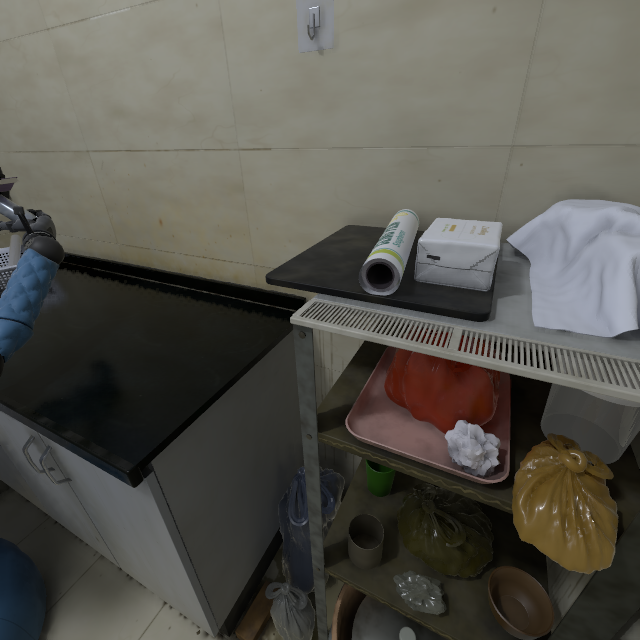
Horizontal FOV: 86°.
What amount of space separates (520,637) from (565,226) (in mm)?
677

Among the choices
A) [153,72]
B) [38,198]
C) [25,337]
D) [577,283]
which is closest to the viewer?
[577,283]

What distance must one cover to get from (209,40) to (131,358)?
73.2cm

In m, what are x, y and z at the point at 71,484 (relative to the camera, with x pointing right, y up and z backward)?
(-0.591, -0.391, -0.811)

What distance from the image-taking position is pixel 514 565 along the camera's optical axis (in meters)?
0.701

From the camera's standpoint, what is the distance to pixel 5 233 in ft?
4.652

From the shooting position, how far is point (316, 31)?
650 millimetres

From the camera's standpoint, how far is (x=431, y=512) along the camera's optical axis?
67.9cm

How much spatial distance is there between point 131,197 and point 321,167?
27.00 inches

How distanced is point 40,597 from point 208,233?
3.782ft

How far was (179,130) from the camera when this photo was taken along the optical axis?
2.923ft

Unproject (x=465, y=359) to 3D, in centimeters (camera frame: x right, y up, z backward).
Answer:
(14.6, -4.0, -34.2)

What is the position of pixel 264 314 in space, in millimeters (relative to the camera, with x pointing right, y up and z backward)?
(-156, 15, -960)

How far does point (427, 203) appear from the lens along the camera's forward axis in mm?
700

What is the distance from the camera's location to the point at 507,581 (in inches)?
25.77

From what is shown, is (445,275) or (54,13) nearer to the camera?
(445,275)

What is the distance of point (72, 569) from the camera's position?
1.101 metres

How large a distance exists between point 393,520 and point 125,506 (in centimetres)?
57.8

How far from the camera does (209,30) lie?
74.0cm

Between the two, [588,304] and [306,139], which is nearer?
[588,304]

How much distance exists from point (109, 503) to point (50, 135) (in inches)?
45.83

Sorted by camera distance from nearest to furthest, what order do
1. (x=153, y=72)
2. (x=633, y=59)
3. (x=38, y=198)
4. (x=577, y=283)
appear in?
(x=577, y=283)
(x=633, y=59)
(x=153, y=72)
(x=38, y=198)

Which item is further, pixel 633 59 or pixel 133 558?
pixel 133 558
